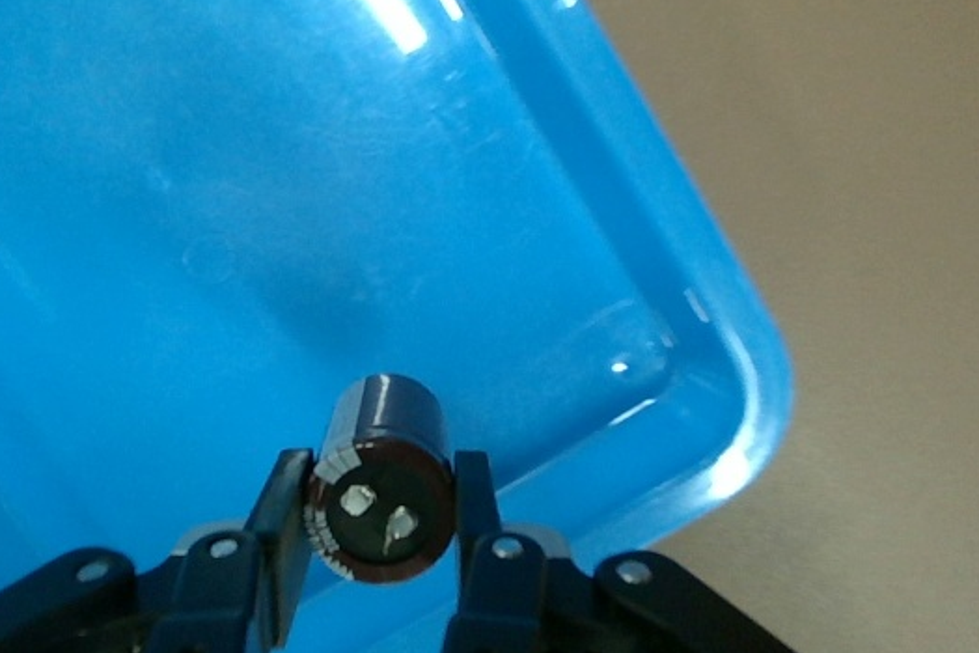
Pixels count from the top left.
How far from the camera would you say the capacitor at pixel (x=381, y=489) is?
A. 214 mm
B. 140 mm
B. 140 mm
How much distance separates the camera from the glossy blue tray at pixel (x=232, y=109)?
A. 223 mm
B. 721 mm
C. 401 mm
A. 223 mm
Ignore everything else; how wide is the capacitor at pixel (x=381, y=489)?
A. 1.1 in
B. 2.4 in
A. 1.1 in
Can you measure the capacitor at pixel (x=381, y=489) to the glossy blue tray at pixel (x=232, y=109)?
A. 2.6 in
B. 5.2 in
B. 5.2 in
